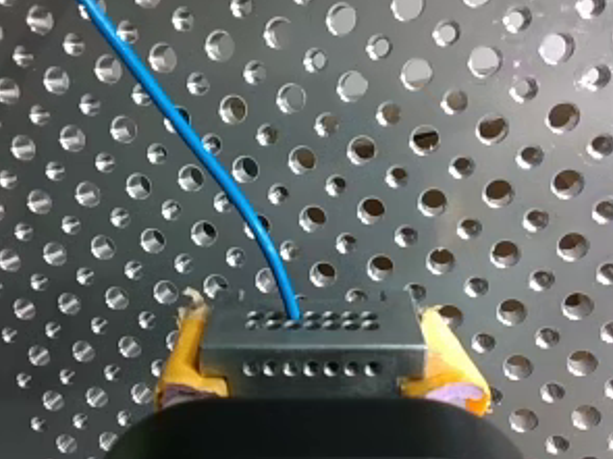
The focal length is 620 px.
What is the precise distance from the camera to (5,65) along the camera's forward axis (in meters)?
0.219

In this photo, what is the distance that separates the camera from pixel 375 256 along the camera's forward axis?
0.696 feet

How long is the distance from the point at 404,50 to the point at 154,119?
8.6 centimetres

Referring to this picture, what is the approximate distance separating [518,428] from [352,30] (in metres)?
0.146

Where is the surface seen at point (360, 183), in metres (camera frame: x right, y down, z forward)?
(0.018, -0.015, 0.206)

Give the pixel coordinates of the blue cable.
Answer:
(202, 150)

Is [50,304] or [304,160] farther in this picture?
[50,304]

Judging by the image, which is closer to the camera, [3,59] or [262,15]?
[262,15]

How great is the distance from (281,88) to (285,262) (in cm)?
5.9

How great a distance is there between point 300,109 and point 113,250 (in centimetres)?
8.9

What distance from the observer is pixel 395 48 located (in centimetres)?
19.3

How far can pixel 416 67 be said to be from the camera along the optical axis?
0.639 feet

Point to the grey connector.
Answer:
(306, 341)

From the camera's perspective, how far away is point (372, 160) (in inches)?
8.00

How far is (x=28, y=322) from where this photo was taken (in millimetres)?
245

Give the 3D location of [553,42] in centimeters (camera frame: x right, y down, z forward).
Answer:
(7.2, -5.4, 18.5)

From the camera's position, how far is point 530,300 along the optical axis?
0.205 m

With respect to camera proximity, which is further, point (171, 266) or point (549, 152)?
point (171, 266)

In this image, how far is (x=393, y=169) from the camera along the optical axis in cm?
20.6
